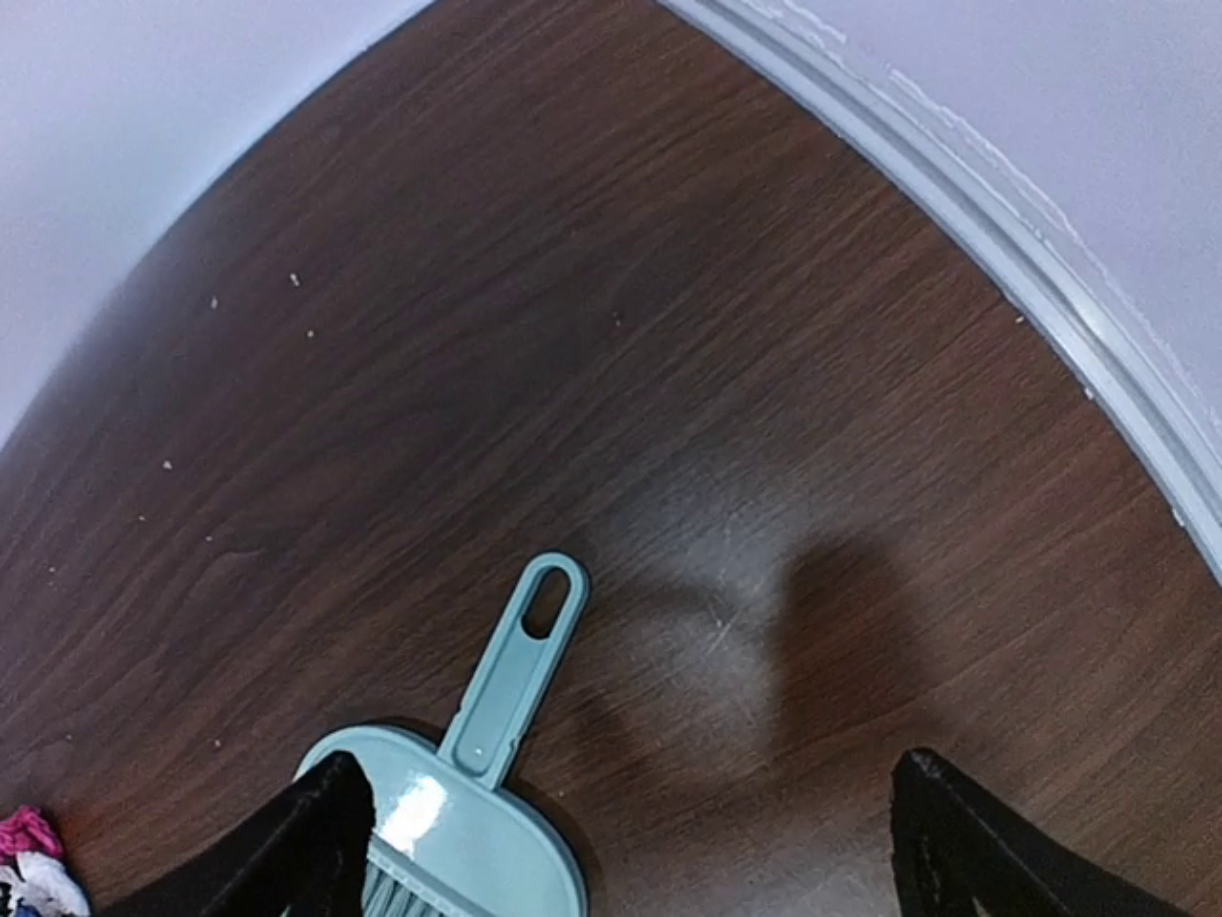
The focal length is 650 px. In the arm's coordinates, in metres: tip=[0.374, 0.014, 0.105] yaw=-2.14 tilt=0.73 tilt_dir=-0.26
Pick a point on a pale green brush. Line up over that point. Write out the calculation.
Pale green brush: pixel (461, 849)
Spot straight below the gripper: (716, 719)
Offset right in the image ≈ -0.082 m
Offset up in the image ≈ -0.048 m
Image right, in the arm's axes = (cos(yaw), sin(yaw)) = (cos(-2.14), sin(-2.14)) = (-0.539, -0.842)
Image up, in the arm's axes = (-sin(yaw), cos(yaw)) = (0.842, -0.539)
Move = offset right × image right + offset up × image up = -0.082 × (-0.539, -0.842) + (-0.048) × (0.842, -0.539) = (0.004, 0.095) m
Target = tip + move = (0.374, 0.014) + (0.004, 0.095) = (0.378, 0.109) m
Distance to move = √(0.004² + 0.095²) = 0.095 m
Lined up to begin with (within 0.02 m)? 0.095 ≥ 0.02, so no
